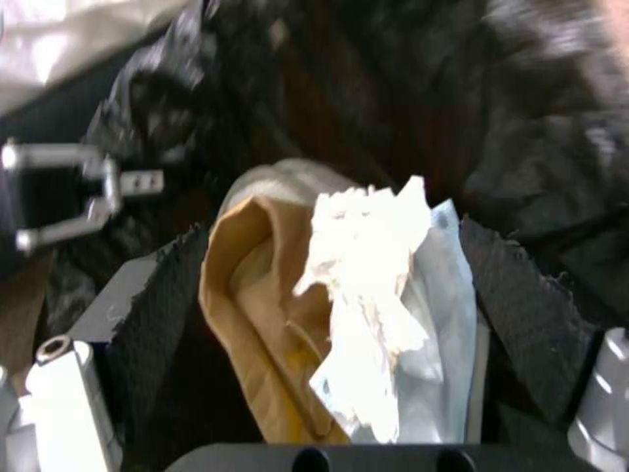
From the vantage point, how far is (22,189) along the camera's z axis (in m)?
0.200

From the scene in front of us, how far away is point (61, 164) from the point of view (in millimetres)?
217
